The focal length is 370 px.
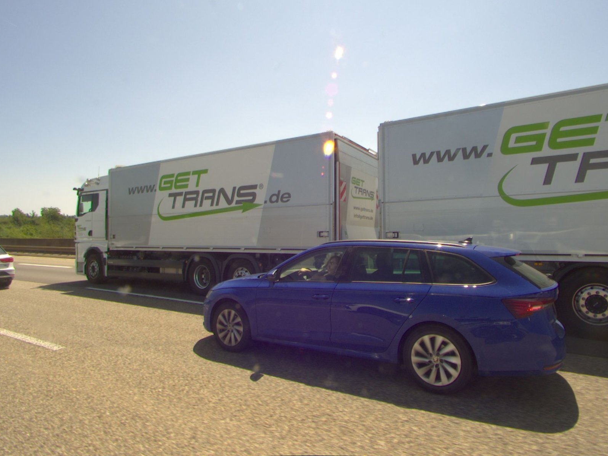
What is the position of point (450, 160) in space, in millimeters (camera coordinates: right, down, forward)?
(2552, -1139, 6490)

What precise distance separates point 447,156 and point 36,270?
61.0 feet

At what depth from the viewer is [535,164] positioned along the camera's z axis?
5.78 meters

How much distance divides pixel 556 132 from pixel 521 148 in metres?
0.50

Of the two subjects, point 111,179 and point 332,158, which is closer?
point 332,158

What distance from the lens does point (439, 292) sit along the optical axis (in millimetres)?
3615

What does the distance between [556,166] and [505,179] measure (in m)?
0.71

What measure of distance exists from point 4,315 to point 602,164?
10.7m

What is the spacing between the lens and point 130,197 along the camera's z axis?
11.6 m

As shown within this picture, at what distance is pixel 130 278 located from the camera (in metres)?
13.8

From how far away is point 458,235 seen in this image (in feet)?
21.1

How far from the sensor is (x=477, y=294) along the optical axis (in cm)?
344

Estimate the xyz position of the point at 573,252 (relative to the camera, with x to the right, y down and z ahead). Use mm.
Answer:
(4028, 350, 5493)

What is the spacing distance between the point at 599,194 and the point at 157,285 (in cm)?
1136

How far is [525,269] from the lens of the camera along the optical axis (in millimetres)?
3567

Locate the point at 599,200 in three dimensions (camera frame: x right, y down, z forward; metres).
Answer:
(4.29, -0.38, 5.34)

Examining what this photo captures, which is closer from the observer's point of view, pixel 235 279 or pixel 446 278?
pixel 446 278

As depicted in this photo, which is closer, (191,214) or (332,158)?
(332,158)

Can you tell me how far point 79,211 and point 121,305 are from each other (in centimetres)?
670

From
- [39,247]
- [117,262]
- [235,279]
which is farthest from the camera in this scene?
[39,247]

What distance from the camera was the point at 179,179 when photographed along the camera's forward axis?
410 inches

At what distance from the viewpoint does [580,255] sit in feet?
17.8

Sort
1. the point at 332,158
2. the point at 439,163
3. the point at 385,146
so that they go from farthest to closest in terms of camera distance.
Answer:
the point at 332,158, the point at 385,146, the point at 439,163
